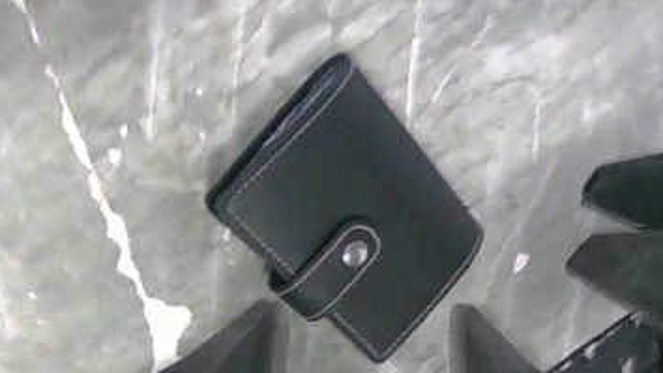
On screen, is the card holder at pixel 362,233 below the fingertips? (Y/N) N
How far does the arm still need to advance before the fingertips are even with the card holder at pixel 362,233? 9.6 centimetres
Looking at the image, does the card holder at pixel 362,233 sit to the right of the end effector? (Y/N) N
